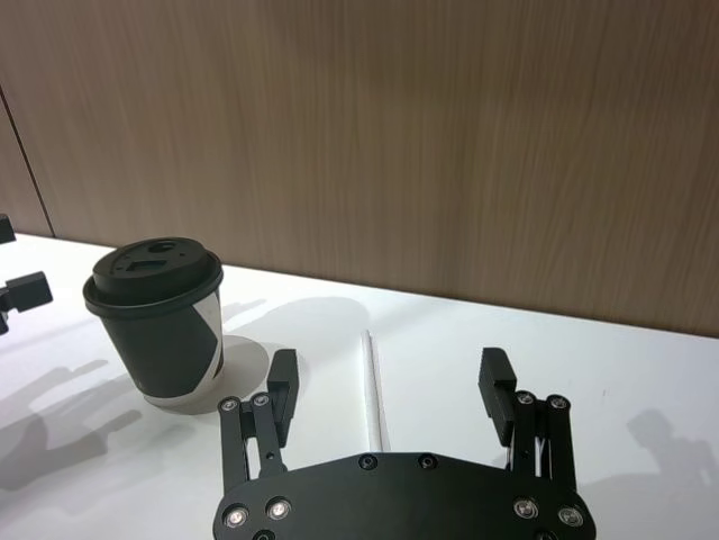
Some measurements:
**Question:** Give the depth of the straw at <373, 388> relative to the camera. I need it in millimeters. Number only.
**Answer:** 338

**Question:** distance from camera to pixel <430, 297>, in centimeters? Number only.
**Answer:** 43.8

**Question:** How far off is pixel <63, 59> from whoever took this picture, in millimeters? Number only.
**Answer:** 444

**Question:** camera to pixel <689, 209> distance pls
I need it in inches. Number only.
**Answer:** 13.1

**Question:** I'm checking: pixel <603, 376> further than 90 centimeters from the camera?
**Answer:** no

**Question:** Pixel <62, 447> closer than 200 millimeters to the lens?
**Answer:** no

